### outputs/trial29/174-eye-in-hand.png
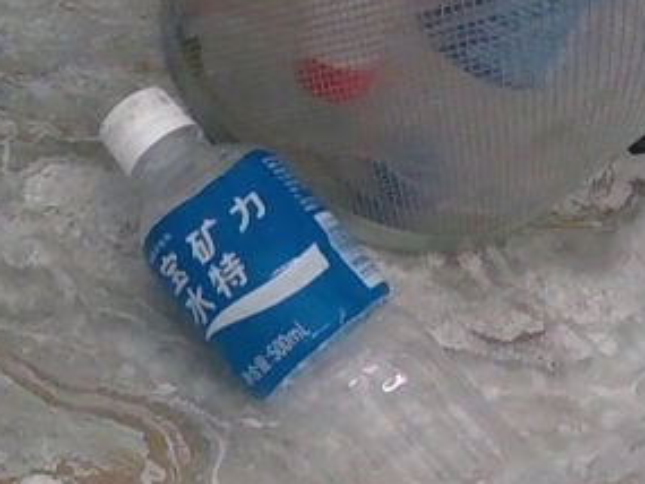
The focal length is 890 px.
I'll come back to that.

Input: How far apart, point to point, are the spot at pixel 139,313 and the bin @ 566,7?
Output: 18.4 cm
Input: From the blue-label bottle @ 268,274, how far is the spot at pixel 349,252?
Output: 3.3 cm
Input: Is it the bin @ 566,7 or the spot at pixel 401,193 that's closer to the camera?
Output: the bin @ 566,7
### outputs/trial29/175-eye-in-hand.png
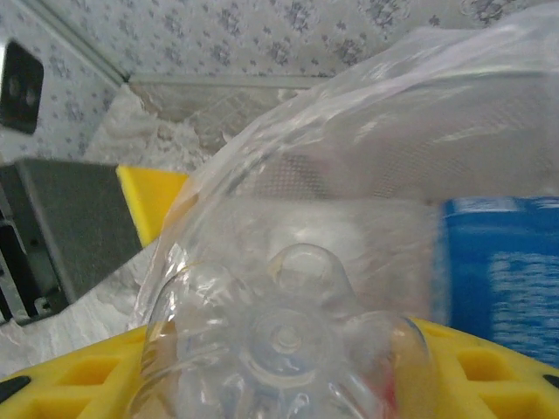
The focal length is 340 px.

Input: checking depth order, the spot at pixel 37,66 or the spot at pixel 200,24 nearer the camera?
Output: the spot at pixel 37,66
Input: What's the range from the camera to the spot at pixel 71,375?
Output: 6.9 cm
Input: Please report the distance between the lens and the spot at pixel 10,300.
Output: 13.1 cm
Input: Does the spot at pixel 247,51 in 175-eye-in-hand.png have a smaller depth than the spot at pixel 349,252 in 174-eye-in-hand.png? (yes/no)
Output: no
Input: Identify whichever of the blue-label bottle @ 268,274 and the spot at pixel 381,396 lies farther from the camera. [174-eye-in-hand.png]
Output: the spot at pixel 381,396
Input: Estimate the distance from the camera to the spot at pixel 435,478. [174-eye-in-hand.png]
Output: 34.2 cm
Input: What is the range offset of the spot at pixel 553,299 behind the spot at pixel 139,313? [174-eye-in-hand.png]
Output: 7.7 cm
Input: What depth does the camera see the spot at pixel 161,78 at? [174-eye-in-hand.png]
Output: 39.4 cm
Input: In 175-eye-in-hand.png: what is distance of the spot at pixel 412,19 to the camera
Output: 40.8 cm
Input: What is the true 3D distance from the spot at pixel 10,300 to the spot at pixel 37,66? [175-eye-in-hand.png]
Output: 13.0 cm
